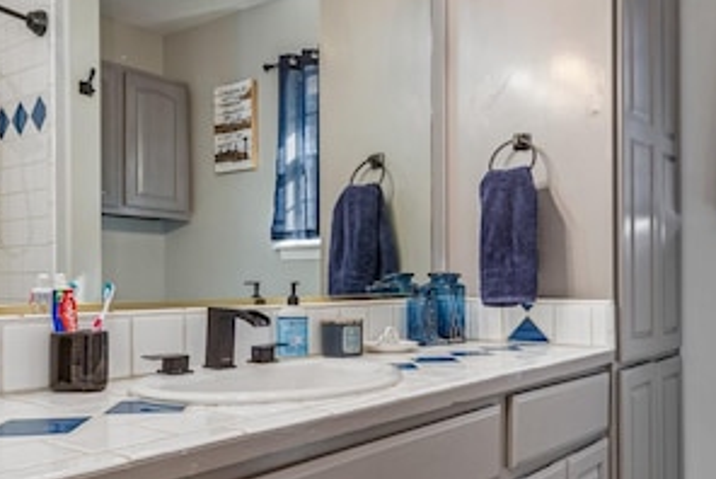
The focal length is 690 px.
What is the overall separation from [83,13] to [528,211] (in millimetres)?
1214

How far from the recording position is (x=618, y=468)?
1843mm

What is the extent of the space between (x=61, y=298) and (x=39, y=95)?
0.38m

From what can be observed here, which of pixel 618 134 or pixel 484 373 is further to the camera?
pixel 618 134

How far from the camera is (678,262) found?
229cm

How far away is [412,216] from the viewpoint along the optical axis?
2.16 metres

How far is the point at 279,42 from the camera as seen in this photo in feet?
5.92

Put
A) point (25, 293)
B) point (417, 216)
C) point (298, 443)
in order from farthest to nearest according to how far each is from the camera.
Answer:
point (417, 216) → point (25, 293) → point (298, 443)

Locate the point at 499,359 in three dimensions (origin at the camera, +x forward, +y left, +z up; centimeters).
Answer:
(163, -35, -29)

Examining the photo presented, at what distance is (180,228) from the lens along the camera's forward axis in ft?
5.13

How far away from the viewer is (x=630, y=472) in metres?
1.89

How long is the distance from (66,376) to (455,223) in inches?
52.5

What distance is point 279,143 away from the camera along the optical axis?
70.6 inches

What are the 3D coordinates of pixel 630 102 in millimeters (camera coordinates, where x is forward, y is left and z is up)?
(1947, -801, 398)

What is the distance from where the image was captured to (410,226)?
2.15 m

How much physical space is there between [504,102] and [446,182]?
0.32 meters

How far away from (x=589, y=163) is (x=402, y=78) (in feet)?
2.12

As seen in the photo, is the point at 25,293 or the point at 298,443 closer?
the point at 298,443

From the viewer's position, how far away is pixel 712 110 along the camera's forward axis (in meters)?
2.26

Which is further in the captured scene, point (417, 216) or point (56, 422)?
point (417, 216)

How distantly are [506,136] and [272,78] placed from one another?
2.53 ft

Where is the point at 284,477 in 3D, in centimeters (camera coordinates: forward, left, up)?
(94, 10, -32)

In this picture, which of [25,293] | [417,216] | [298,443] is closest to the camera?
[298,443]
